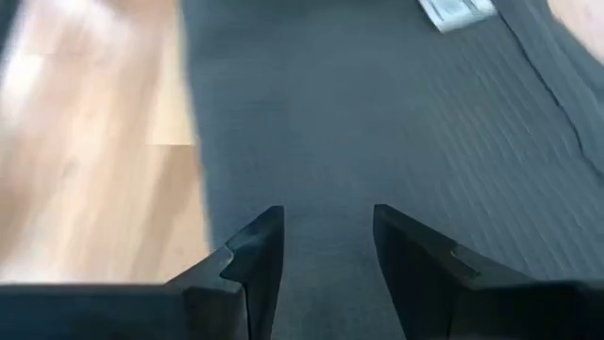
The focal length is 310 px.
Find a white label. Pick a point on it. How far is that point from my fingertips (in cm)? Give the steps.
Where the fingertips would meet: pixel (329, 222), depth ≈ 10.9 cm
White label: pixel (451, 13), depth ≈ 17.1 cm
Forward = object depth - fingertip depth = 17.1 - 10.9 = 6.2 cm
Right of the fingertips ≈ 7.5 cm
Down from the fingertips ≈ -10.7 cm
Distance = √(forward² + right² + down²) = √(6.2² + 7.5² + (-10.7)²) = 14.5 cm
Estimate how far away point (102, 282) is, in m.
0.14
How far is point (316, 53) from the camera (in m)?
0.17
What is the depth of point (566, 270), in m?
0.13
